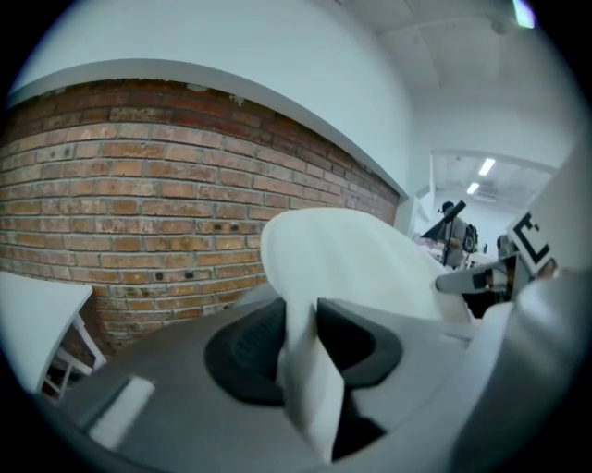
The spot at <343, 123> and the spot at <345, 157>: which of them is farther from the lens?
the spot at <345, 157>
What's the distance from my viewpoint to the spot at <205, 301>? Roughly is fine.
47 centimeters
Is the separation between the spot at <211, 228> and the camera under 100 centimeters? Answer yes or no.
yes
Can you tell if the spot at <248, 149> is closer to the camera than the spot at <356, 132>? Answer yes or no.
yes
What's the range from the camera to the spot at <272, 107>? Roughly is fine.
39 centimeters
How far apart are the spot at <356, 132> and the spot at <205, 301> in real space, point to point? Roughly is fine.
101 centimeters
